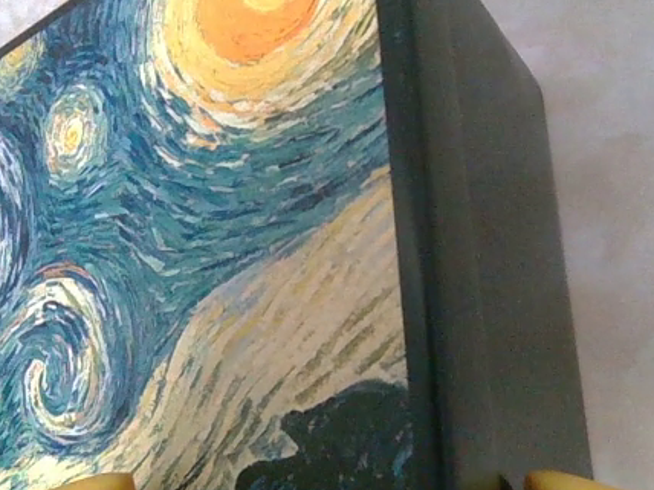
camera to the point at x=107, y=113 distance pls 4.4 in.
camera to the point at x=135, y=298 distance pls 4.0 in.
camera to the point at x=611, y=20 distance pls 5.8 in.
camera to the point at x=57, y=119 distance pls 4.8 in.
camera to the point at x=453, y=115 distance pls 3.4 in.
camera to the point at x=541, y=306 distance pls 4.6 in.
